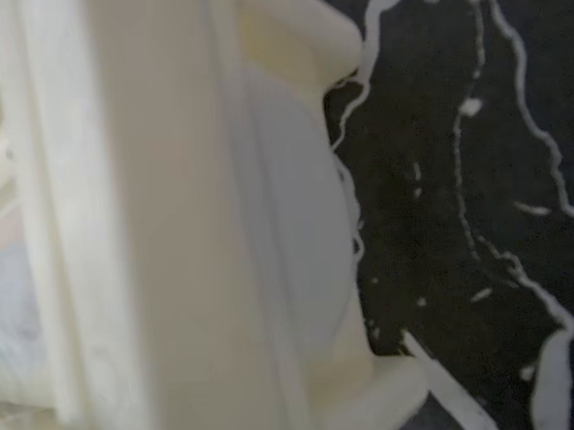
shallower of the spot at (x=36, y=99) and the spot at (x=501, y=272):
the spot at (x=36, y=99)
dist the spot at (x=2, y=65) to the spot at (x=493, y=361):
10.0 centimeters
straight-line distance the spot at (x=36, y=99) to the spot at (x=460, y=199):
8.1 centimeters
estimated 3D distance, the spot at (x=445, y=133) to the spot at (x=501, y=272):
2.9 centimeters
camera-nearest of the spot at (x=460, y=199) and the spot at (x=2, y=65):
the spot at (x=2, y=65)
